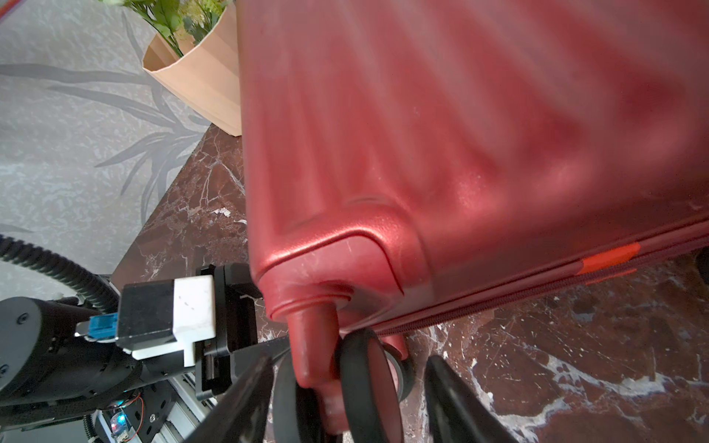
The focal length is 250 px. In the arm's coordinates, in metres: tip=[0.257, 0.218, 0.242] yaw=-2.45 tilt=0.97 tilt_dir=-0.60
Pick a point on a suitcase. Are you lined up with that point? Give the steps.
Suitcase: at (476, 145)
Going straight down, the gripper lands at: (348, 365)
Error right in the image ≈ 0.056 m
Error up in the image ≈ 0.066 m
Image right, in the arm's axes = (cos(yaw), sin(yaw)) = (cos(-2.45), sin(-2.45)) = (-0.770, -0.638)
Image up, in the arm's axes = (-sin(yaw), cos(yaw)) = (0.638, -0.770)
Move = error right * image right + error up * image up = 0.056 * (-0.770, -0.638) + 0.066 * (0.638, -0.770) = (-0.001, -0.087) m
Goal = tip + move = (0.257, 0.218) + (-0.001, -0.087) = (0.256, 0.131) m
Distance to move = sqrt((-0.001)^2 + (-0.087)^2) = 0.087 m
Lined up (within 0.02 m)? 0.087 >= 0.02, so no
